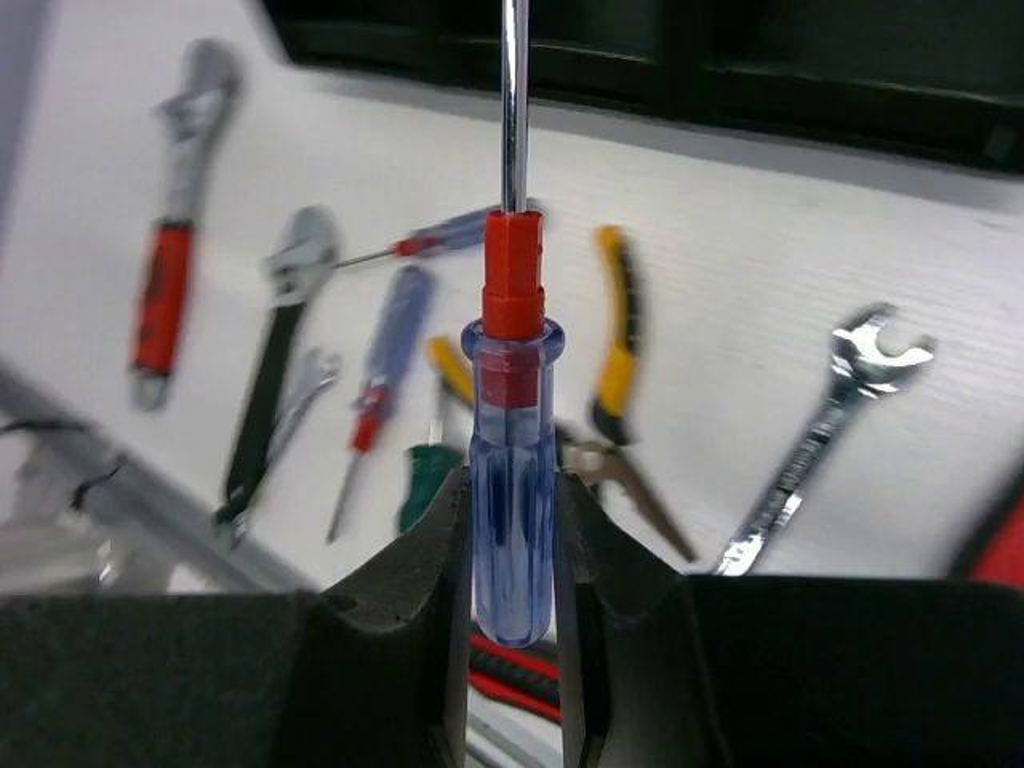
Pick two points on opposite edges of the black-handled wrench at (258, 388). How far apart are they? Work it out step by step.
Physical size: about 20.9 cm
Opposite edges: (214, 523), (318, 209)
Size in pixels = sqrt((318 - 214)^2 + (523 - 209)^2) = 331 px
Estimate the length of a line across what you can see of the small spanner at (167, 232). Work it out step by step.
Physical size: about 23.8 cm
Opposite edges: (132, 382), (213, 41)
Size in pixels = sqrt((213 - 132)^2 + (382 - 41)^2) = 350 px
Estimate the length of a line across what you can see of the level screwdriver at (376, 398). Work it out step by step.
Physical size: about 16.6 cm
Opposite edges: (329, 543), (419, 266)
Size in pixels = sqrt((419 - 329)^2 + (543 - 266)^2) = 291 px
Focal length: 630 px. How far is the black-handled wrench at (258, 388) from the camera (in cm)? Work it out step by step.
Depth = focal length * physical size / size in pixels = 630 * 20.9 / 331 = 39.8 cm
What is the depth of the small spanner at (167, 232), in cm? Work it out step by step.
Depth = focal length * physical size / size in pixels = 630 * 23.8 / 350 = 42.8 cm
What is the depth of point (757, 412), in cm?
25.5
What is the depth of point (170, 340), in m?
0.426
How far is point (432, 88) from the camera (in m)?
0.336
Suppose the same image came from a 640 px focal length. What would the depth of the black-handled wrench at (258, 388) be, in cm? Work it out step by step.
Depth = focal length * physical size / size in pixels = 640 * 20.9 / 331 = 40.4 cm
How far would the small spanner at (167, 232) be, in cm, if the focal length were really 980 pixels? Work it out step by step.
Depth = focal length * physical size / size in pixels = 980 * 23.8 / 350 = 66.6 cm
